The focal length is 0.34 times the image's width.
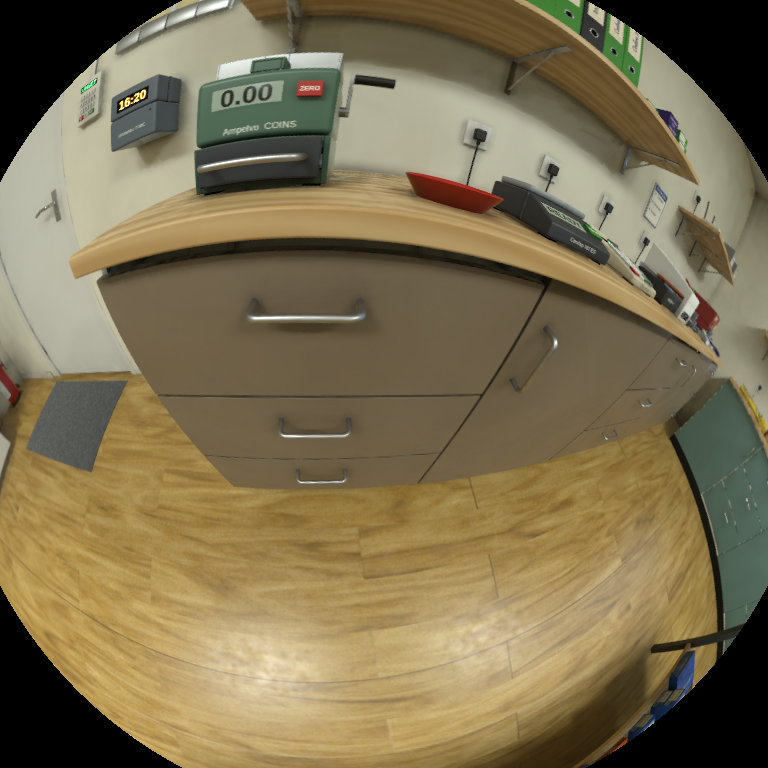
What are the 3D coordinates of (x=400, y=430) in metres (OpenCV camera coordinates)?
(0.033, 0.092, 0.514)

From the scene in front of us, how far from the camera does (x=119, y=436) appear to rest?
0.75m

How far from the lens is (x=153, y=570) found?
0.48 m

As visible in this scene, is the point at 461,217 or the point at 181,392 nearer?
the point at 461,217

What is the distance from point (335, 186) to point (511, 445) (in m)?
0.74

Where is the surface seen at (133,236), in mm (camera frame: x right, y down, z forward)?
(-233, -137, 134)

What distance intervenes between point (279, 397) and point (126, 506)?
0.98 metres

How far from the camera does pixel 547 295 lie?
0.30 meters

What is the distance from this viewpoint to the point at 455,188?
0.23 meters

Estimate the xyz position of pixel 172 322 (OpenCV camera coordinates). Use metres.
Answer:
(-0.267, -0.078, 0.248)

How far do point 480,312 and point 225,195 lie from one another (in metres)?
0.35

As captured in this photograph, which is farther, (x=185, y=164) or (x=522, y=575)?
(x=522, y=575)

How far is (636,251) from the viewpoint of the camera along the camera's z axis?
771 millimetres

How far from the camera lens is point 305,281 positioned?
9.89 inches

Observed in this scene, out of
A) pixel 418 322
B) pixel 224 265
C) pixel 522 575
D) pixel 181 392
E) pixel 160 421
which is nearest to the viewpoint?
pixel 224 265

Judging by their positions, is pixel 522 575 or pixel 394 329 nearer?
pixel 394 329

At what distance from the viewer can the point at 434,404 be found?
458 millimetres

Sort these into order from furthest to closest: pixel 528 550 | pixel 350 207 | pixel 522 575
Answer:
1. pixel 528 550
2. pixel 522 575
3. pixel 350 207

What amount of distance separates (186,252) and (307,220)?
1.278ft

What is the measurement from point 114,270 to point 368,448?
57.2 centimetres

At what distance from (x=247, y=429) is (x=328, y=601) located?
0.61m

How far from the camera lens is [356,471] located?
65.5 cm

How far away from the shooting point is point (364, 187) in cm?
27.8
